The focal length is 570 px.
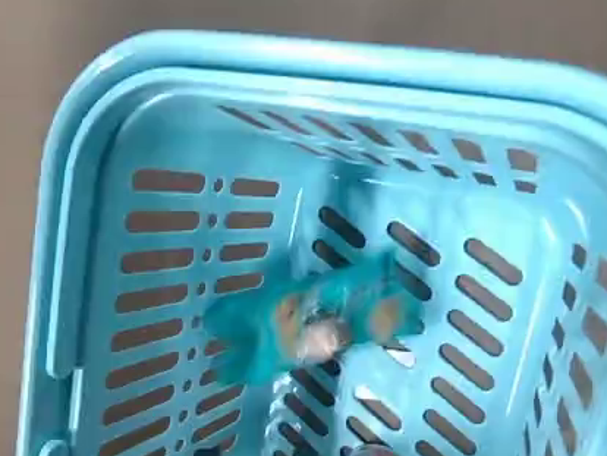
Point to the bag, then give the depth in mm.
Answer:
[317, 320], 329 mm

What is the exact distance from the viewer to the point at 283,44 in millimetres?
184

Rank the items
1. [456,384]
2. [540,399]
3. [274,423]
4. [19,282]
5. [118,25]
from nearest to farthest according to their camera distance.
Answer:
[540,399], [456,384], [274,423], [118,25], [19,282]

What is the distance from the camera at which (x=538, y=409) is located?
0.937 feet

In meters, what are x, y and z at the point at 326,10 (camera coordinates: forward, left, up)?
(0.371, -0.014, 0.136)

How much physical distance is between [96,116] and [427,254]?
20.7 cm

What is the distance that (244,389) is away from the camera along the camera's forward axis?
0.372 meters

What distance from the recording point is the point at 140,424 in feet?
0.937

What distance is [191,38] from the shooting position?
0.194 metres

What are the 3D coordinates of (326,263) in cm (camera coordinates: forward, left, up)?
(36.9, -1.5, -2.3)

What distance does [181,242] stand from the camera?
0.929ft

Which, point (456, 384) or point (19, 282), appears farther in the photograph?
point (19, 282)

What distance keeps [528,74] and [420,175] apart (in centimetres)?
17.6

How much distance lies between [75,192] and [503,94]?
0.156 metres

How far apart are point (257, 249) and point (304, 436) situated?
136mm

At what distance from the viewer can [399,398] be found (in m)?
0.350

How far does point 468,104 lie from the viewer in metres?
0.166

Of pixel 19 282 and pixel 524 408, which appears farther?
pixel 19 282
